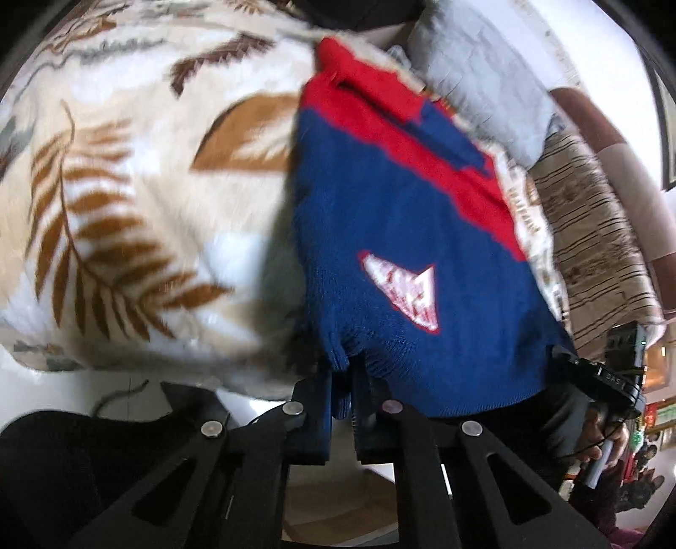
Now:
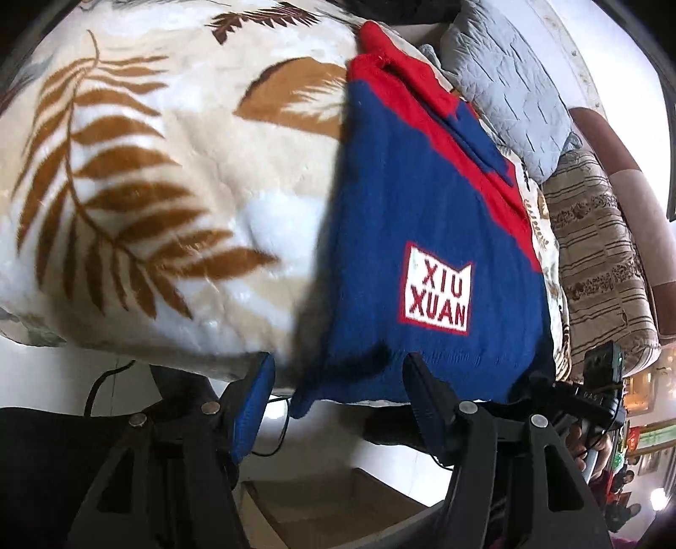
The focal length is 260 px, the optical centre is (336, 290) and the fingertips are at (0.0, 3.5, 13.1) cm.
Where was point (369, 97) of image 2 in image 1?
[316, 123]
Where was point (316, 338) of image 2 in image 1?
[276, 347]
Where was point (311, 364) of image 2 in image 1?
[275, 369]
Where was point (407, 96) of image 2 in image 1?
[362, 111]
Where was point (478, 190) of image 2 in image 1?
[443, 190]
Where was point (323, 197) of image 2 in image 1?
[270, 229]
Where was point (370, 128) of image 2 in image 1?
[316, 154]
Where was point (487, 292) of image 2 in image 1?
[453, 290]
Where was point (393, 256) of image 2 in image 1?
[348, 269]
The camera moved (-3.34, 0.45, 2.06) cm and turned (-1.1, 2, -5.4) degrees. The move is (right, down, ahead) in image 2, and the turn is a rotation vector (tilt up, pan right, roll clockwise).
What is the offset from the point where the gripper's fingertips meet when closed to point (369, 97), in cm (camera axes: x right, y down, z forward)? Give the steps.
Same point in image 1: (316, 123)
Lens distortion: too large to triangulate
Estimated depth ≈ 15.7 cm
Right of the camera ≈ 2.5 cm
Down from the camera ≈ -14.7 cm
From the fingertips = (right, down, depth) − fingertips = (2.5, -14.7, 15.7) − (0.0, 3.5, 13.1) = (2.5, -18.2, 2.6) cm
Would the fingertips close on that exact spot? no
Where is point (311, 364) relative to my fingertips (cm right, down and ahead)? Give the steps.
Same point in image 1: (275, 369)
Lens distortion: too large to triangulate
Estimated depth ≈ 12.2 cm
Right of the camera ≈ -1.3 cm
Down from the camera ≈ 3.6 cm
From the fingertips = (right, down, depth) − fingertips = (-1.3, 3.6, 12.2) − (0.0, 3.5, 13.1) = (-1.3, 0.1, -0.9) cm
Would the fingertips close on that exact spot? yes
